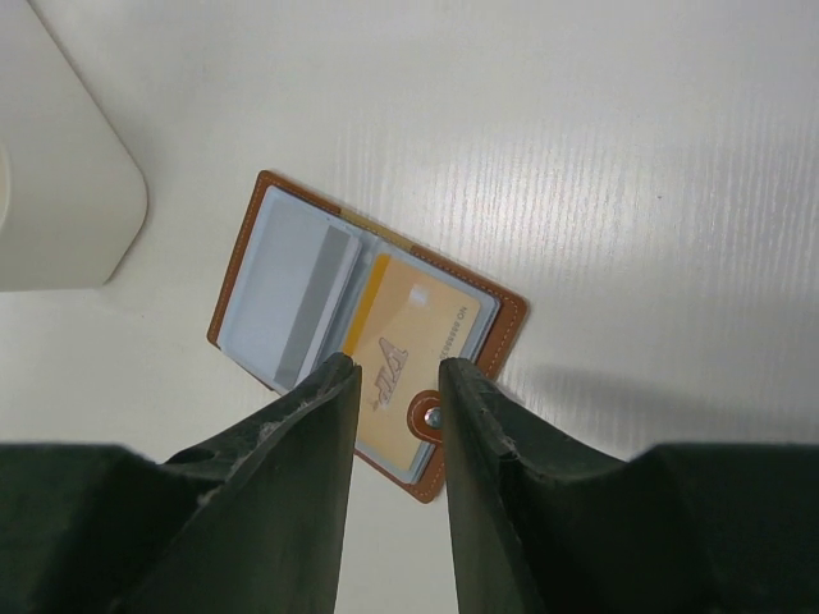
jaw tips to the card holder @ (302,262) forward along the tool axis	9.0 cm
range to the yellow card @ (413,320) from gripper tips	7.0 cm
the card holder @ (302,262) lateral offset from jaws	Left 5.0 cm
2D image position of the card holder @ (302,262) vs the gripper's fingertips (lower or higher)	Higher
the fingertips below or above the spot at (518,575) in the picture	Above
